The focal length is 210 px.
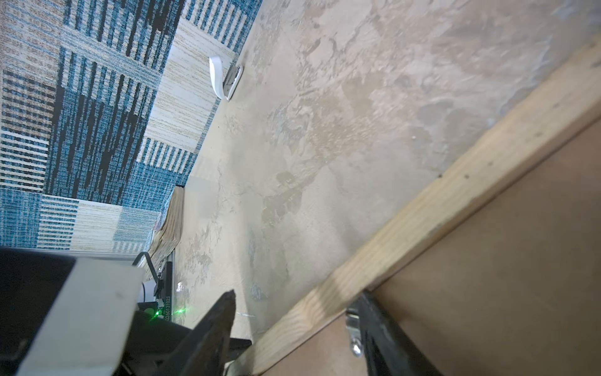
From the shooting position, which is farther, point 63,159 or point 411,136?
point 63,159

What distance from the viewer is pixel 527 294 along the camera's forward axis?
0.069 meters

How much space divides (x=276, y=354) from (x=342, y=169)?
116mm

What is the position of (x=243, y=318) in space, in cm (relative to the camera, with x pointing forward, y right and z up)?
(19.4, -4.9, -11.4)

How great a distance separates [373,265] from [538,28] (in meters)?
0.110

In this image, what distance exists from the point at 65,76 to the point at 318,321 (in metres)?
0.572

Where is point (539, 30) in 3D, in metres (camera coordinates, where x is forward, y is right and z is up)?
(0.082, 0.094, 0.056)

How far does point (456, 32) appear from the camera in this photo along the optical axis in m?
0.105

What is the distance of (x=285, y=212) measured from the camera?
0.598 ft

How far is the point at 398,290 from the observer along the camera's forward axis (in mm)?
98

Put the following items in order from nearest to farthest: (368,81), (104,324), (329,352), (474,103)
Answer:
(104,324) → (474,103) → (329,352) → (368,81)

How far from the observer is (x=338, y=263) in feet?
0.423

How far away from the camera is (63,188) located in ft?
1.612

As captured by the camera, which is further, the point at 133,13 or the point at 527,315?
the point at 133,13

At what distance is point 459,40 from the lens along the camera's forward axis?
0.339 feet

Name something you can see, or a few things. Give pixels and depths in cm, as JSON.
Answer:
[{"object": "brown hardboard backing", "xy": [504, 276], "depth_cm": 7.4}, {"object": "white stapler", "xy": [224, 77], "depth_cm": 35.0}]

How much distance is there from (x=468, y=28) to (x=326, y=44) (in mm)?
113

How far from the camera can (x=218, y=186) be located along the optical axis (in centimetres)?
32.3
